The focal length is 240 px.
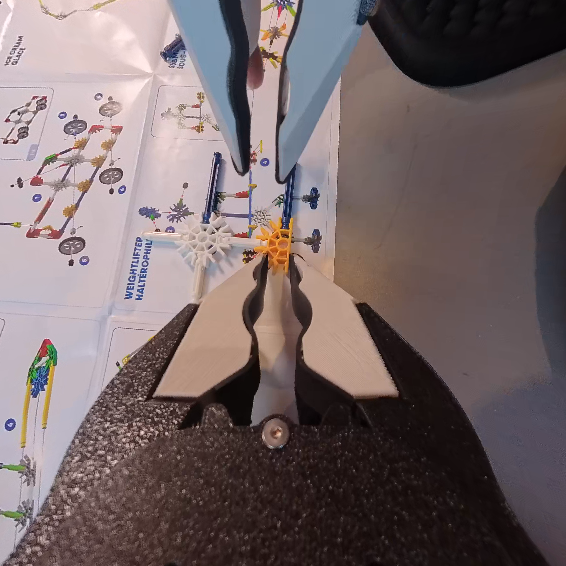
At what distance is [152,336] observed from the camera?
0.152 m

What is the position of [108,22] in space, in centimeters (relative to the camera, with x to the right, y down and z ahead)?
(-14.7, -21.9, 20.0)

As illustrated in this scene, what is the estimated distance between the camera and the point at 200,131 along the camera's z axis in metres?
0.179

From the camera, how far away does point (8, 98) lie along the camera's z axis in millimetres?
192

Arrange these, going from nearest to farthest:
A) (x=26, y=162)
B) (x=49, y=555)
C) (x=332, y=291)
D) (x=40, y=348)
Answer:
(x=49, y=555) → (x=332, y=291) → (x=40, y=348) → (x=26, y=162)

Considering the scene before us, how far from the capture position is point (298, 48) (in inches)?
3.33

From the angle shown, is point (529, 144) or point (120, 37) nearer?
point (529, 144)

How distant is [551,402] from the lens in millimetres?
133

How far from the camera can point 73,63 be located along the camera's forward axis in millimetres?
195

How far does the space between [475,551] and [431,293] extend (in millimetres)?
132

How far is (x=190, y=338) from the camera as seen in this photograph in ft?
0.264

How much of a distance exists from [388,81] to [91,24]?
0.822 feet

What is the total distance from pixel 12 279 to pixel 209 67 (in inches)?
7.48

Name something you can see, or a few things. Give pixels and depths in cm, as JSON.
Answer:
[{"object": "white rod", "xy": [243, 242], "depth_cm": 15.6}, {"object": "yellow connector", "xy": [278, 243], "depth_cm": 15.6}, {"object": "white snowflake connector", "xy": [203, 238], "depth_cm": 16.2}, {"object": "instruction sheet", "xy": [92, 291], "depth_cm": 15.9}, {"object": "blue rod", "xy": [288, 199], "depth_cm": 16.2}]

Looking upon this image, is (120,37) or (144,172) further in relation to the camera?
(120,37)

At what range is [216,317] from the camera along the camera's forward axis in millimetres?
89

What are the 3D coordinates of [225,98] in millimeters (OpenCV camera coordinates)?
(-24, -77, 100)

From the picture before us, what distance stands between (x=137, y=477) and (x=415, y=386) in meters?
0.069
